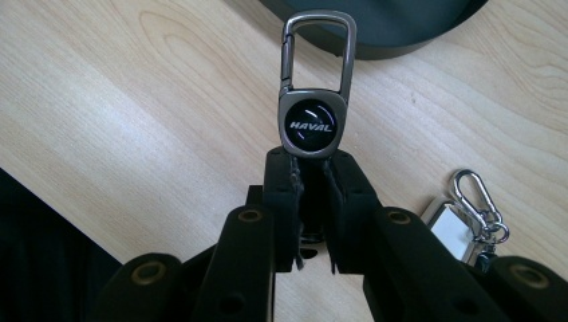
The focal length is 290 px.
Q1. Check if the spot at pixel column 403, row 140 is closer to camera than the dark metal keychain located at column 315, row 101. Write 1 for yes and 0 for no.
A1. 0

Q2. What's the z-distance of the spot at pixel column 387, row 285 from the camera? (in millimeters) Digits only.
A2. 62

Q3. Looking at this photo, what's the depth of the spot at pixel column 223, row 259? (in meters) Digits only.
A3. 0.057

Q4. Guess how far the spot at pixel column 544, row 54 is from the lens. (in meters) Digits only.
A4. 0.195

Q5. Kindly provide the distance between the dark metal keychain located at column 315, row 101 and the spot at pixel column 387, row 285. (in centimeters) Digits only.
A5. 4.7

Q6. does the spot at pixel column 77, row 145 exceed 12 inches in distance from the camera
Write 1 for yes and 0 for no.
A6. 0

